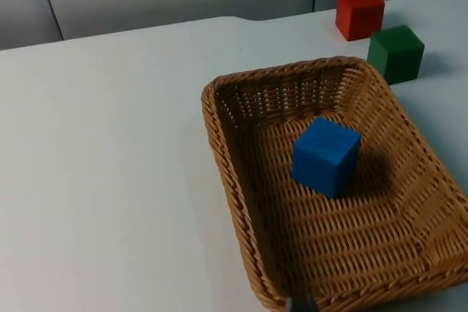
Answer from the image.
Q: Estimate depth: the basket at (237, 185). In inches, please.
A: Estimated at 17.8 inches.
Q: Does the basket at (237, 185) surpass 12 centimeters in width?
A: yes
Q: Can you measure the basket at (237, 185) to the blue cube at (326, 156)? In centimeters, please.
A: Around 9.0 centimeters, point to point.
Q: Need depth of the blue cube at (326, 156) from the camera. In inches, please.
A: Close to 18.7 inches.
